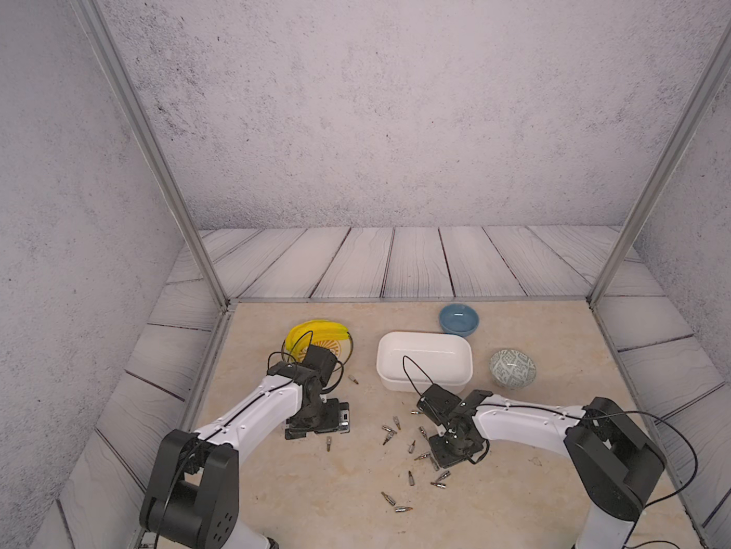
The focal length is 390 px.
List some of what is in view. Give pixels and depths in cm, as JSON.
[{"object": "blue ceramic bowl", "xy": [462, 319], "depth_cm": 115.1}]
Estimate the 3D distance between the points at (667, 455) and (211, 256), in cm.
131.0
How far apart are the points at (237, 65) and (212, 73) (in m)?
0.057
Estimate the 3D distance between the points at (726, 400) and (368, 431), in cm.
75.3
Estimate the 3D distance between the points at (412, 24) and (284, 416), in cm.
75.2
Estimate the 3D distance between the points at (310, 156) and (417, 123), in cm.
26.1
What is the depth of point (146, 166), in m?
0.906
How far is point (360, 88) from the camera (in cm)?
82.6
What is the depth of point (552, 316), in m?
1.203
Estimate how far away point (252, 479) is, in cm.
88.4
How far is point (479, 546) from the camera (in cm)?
79.2
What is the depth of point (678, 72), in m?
0.801
